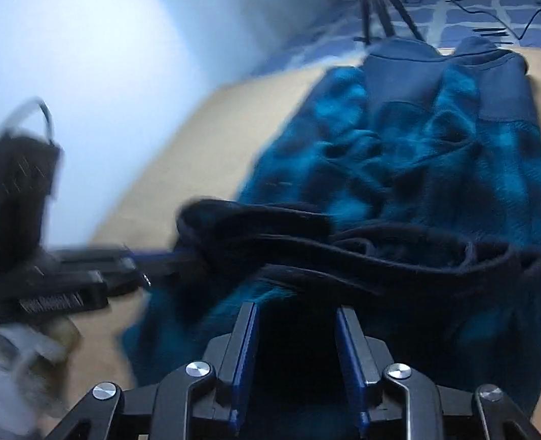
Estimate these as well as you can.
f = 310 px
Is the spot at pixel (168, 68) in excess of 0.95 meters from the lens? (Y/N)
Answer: N
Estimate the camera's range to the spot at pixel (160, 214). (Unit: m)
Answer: 0.429 meters
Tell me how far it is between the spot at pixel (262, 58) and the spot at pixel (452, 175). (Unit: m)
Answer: 0.807 meters
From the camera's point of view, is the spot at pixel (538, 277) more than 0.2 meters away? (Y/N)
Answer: N
